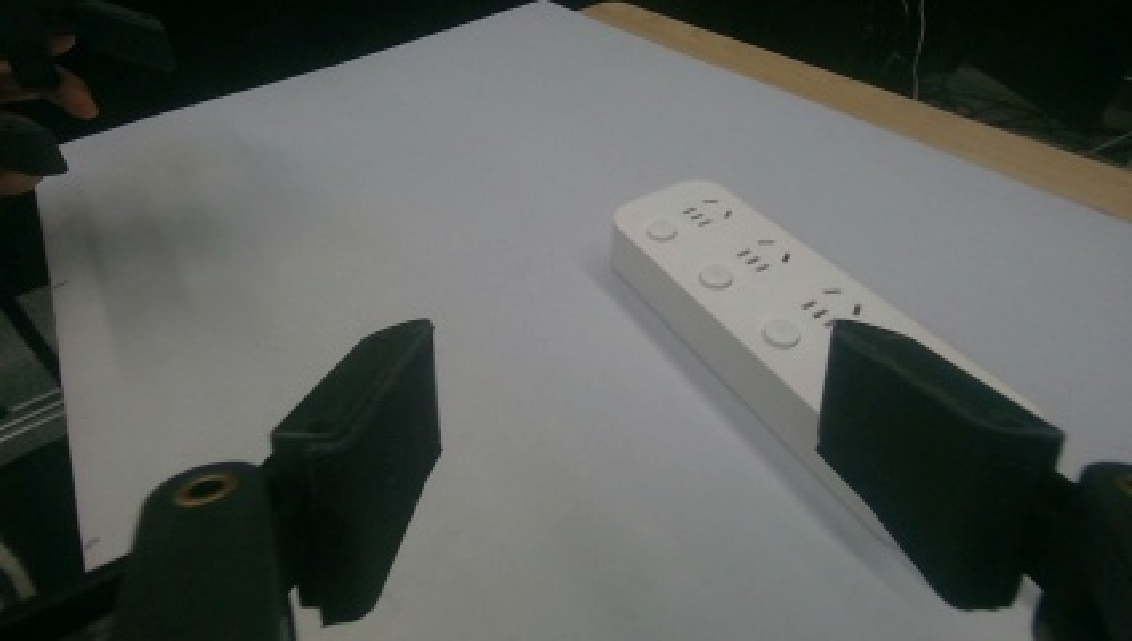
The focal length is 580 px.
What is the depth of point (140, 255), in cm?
35.4
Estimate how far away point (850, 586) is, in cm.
19.7
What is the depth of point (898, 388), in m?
0.08
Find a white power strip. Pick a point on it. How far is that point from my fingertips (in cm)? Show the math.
Where the fingertips would meet: at (611, 354), depth ≈ 11.2 cm
White power strip: at (740, 287), depth ≈ 25.8 cm
Ahead = object depth - fingertip depth = 25.8 - 11.2 = 14.6 cm
Right of the fingertips ≈ 6.9 cm
Down from the fingertips ≈ -2.1 cm
Total distance = √(ahead² + right² + down²) = √(14.6² + 6.9² + (-2.1)²) = 16.3 cm
